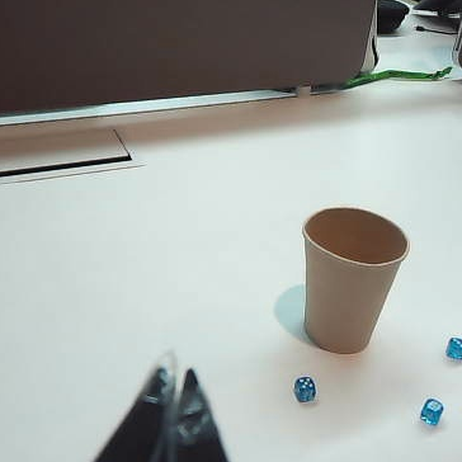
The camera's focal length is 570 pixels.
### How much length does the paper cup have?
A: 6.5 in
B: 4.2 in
B

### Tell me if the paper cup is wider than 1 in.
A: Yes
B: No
A

